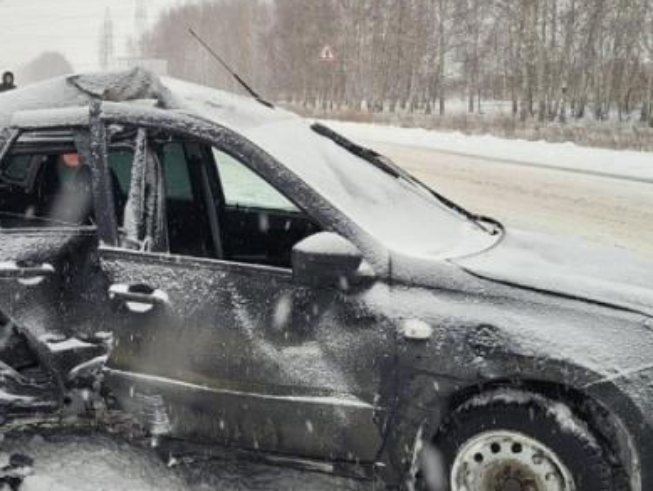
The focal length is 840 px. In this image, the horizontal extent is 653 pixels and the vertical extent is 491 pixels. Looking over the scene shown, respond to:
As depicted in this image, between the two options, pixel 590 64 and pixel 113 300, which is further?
pixel 590 64

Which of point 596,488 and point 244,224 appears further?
point 244,224

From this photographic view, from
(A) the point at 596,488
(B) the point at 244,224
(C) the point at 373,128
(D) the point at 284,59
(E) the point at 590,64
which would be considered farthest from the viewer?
(D) the point at 284,59

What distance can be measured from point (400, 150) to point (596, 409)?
19.5 metres

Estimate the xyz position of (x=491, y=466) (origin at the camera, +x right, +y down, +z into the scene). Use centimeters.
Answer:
(59, 80, 311)

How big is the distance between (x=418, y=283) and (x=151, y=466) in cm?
159

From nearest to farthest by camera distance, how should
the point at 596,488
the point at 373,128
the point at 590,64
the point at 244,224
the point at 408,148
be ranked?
1. the point at 596,488
2. the point at 244,224
3. the point at 408,148
4. the point at 373,128
5. the point at 590,64

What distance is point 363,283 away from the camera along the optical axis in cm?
319

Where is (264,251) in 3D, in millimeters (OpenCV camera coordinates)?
(-346, 33, 4591)

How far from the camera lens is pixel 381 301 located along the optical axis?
3.17m

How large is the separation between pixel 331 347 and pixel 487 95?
69.9 metres

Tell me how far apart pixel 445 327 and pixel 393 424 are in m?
0.41

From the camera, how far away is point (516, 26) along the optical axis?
147 feet

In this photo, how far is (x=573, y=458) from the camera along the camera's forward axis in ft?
9.92

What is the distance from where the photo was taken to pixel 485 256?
351 cm

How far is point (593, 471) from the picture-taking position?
3.02 metres

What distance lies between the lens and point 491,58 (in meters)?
55.2

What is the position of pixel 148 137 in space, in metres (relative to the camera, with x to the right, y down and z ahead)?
(-0.79, -0.48, 3.67)

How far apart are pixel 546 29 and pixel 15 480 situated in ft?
150

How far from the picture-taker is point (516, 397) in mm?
3058

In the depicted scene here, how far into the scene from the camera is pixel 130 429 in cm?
346

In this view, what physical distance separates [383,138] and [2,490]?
2513cm

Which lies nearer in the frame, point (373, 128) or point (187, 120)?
point (187, 120)
